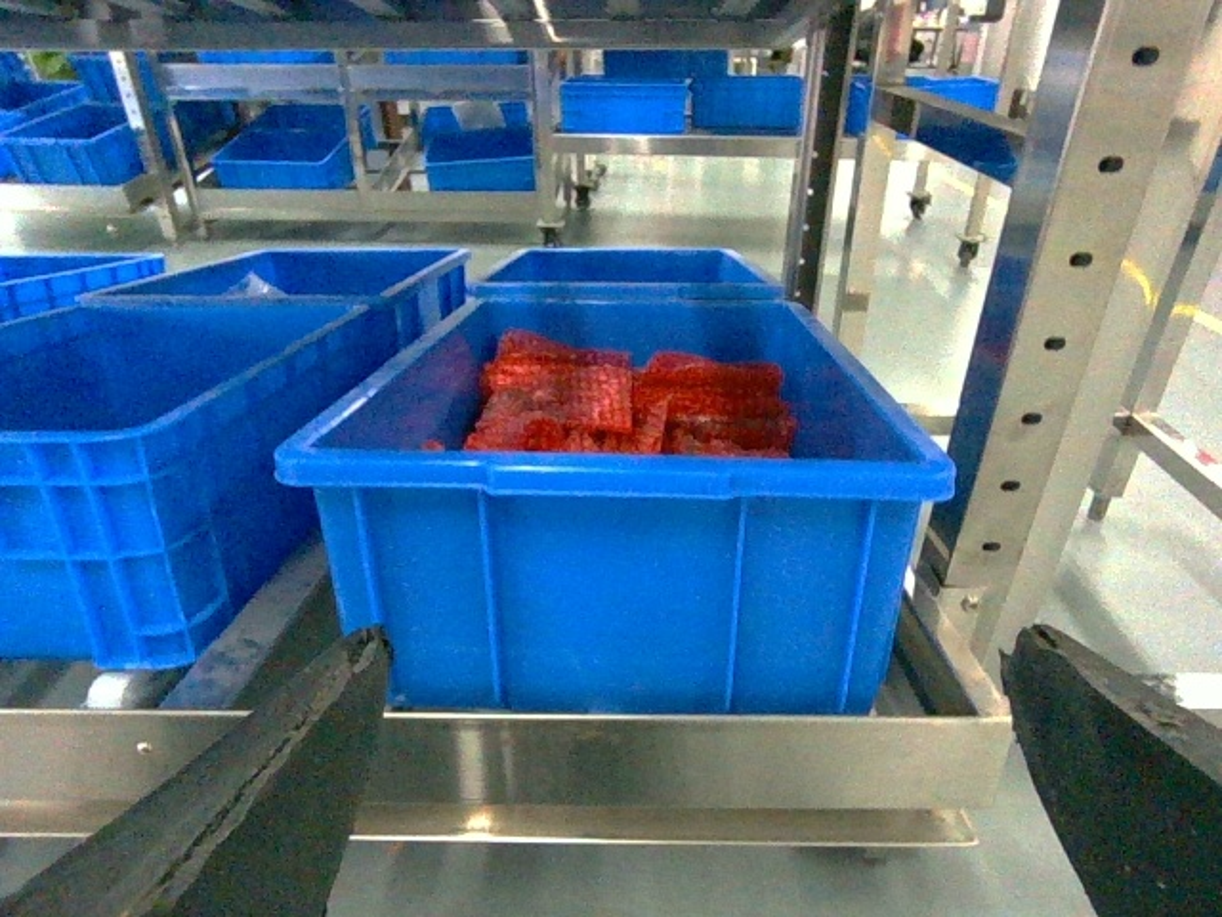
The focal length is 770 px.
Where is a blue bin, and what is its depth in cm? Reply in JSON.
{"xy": [663, 583], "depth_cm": 41.7}
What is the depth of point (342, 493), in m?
0.40
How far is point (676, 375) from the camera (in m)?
0.75
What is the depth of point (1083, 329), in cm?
46.1
